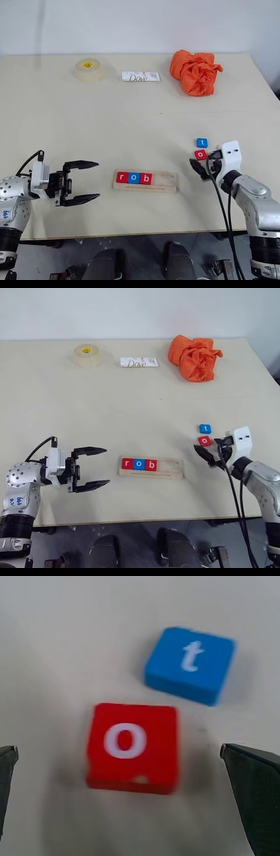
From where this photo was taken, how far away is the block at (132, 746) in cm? 10.6
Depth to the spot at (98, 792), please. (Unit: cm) 10.9
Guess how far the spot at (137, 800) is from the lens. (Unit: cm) 10.8
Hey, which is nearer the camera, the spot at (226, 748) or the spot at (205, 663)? spot at (226, 748)
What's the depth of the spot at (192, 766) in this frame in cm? 11.5
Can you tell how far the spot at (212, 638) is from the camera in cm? 13.4
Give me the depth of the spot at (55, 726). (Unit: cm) 12.3
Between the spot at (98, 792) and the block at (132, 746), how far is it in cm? 2.2
